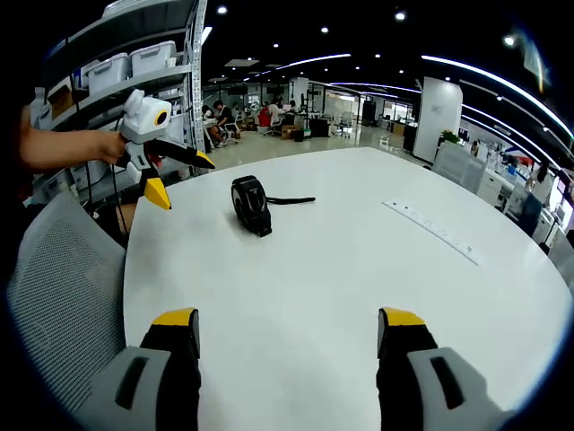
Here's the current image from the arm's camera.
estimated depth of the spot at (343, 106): 506.4 cm.
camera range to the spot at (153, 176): 19.6 cm.
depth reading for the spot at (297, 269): 26.6 cm.
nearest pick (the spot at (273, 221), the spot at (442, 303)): The spot at (442, 303).
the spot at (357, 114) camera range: 524.5 cm.
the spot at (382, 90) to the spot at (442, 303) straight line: 710.9 cm.
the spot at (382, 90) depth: 474.7 cm.
